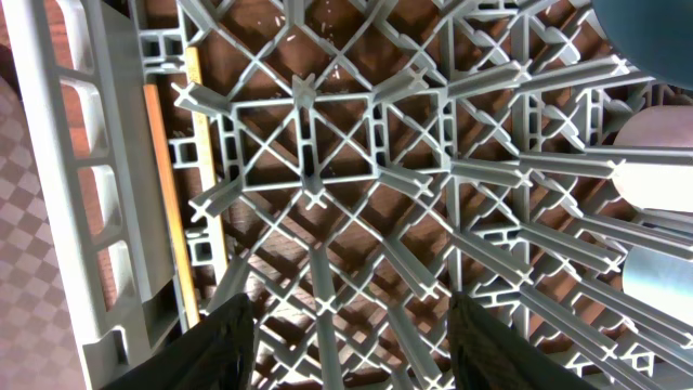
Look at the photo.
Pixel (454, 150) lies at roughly 24.7 cm from the camera.
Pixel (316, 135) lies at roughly 24.0 cm from the camera.
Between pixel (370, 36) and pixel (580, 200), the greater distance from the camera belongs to pixel (580, 200).
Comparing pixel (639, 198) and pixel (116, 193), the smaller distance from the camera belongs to pixel (116, 193).
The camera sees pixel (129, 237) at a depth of 18.5 cm.
